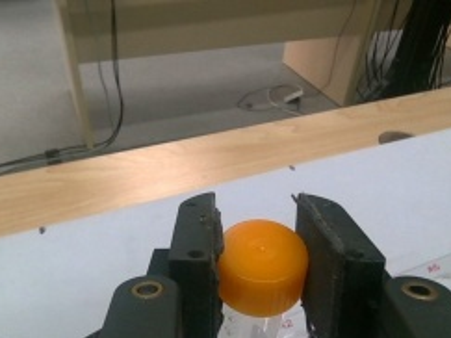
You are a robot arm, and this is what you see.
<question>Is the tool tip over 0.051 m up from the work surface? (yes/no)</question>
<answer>Yes</answer>
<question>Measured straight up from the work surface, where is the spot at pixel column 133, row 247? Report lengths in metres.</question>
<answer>Its height is 0.000 m.</answer>
